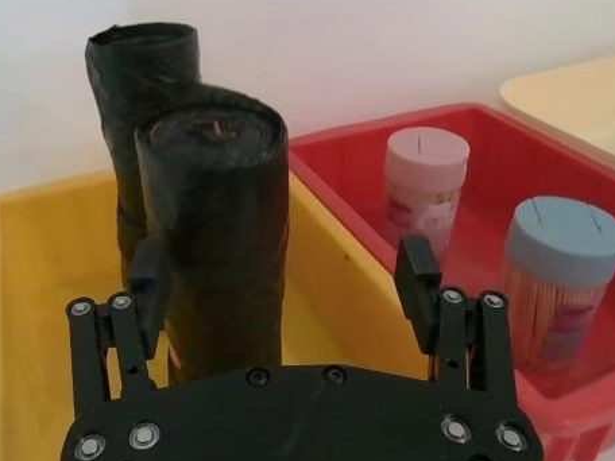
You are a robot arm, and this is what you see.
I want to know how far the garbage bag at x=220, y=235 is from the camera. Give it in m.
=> 0.165 m
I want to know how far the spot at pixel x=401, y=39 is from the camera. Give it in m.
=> 0.433 m
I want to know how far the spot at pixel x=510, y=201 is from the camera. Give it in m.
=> 0.437 m
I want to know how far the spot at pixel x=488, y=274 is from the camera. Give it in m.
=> 0.390 m
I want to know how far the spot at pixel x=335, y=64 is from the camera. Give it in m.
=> 0.409 m
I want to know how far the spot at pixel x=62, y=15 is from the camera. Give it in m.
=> 0.294 m
